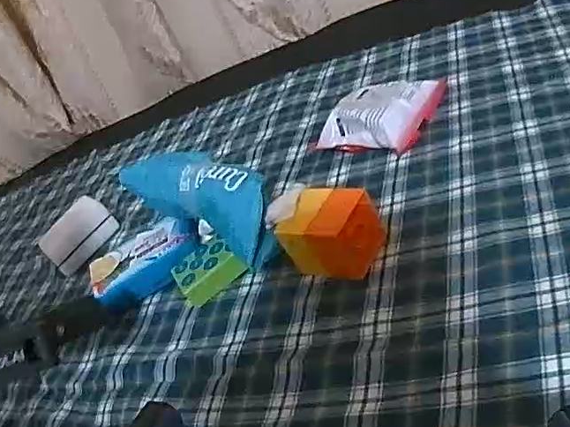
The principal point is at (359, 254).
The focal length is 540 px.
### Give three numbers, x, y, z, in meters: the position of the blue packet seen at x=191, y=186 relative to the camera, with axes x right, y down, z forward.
(-0.091, -0.039, 0.278)

